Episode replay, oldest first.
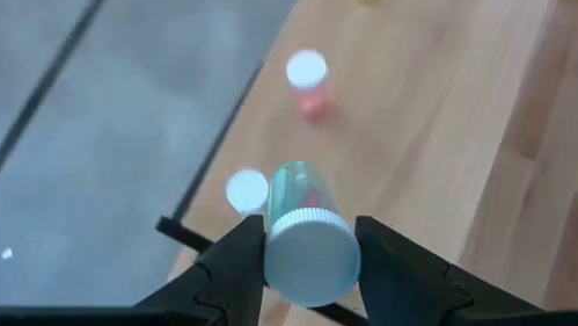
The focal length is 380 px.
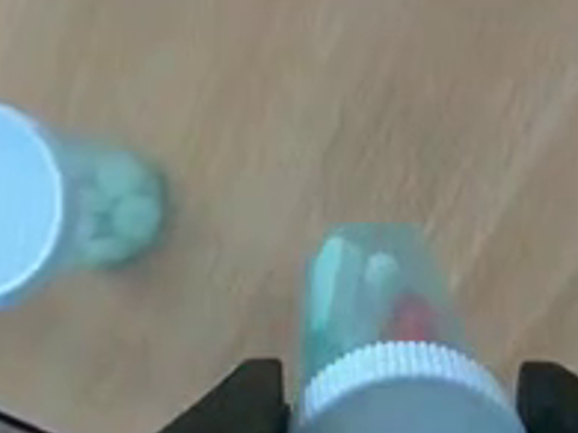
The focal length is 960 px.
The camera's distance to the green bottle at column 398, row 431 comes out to 93 millimeters.
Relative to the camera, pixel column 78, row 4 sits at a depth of 184 millimeters.
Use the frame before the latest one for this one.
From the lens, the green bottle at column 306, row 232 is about 91 millimeters away.
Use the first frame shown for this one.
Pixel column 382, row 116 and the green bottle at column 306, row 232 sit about 219 millimeters from each other.
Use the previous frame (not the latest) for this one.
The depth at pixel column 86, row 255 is 1376 millimeters.
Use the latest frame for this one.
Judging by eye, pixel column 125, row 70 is 183 millimeters from the camera.
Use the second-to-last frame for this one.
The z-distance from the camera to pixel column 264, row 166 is 293 millimeters.
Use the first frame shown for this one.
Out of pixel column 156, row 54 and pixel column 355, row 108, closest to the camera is pixel column 355, row 108.
